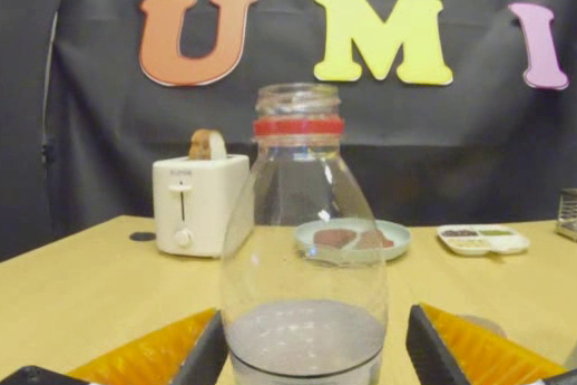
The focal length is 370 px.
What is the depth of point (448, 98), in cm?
83.2
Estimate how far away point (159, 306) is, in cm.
34.4
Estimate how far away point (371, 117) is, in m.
0.821
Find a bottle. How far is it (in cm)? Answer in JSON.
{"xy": [301, 268], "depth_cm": 11.2}
